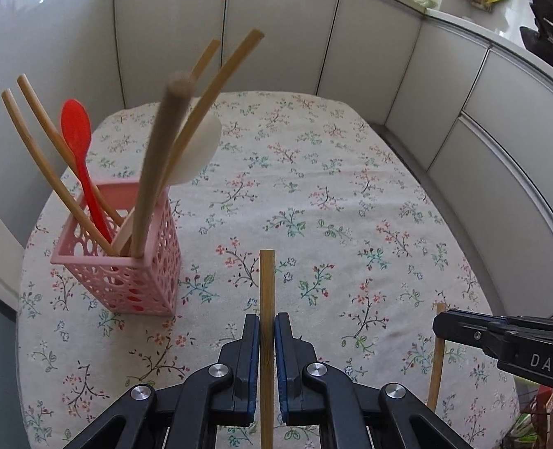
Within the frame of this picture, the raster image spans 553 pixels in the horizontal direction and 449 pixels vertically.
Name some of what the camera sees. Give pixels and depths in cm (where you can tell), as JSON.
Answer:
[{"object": "bamboo chopstick", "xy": [267, 276]}, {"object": "white spoon", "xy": [201, 148], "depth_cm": 15.0}, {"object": "red spoon", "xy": [77, 130], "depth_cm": 13.4}, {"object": "floral cloth", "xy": [349, 214], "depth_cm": 32.2}, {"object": "pink perforated holder", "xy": [125, 274], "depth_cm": 14.1}]

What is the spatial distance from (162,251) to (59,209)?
0.750ft

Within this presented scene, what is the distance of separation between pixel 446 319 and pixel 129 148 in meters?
0.47

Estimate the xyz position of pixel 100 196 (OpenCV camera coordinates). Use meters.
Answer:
(-0.135, -0.026, 0.162)

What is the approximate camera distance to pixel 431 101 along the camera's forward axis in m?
0.82

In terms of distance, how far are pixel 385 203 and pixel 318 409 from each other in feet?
1.11

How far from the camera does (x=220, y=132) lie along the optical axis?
0.16 meters

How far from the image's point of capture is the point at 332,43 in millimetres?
809

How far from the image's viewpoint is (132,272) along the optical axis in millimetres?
138

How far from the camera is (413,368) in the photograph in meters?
0.20

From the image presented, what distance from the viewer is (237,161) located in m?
0.37

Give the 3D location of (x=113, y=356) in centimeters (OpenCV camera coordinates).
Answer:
(-14.6, 11.3, 16.8)

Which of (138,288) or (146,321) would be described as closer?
(138,288)

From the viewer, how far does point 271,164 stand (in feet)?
1.23

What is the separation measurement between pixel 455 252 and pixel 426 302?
0.402 ft

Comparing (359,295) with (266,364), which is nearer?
(266,364)

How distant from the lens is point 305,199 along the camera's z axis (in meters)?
0.34

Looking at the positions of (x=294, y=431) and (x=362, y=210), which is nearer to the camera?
(x=294, y=431)
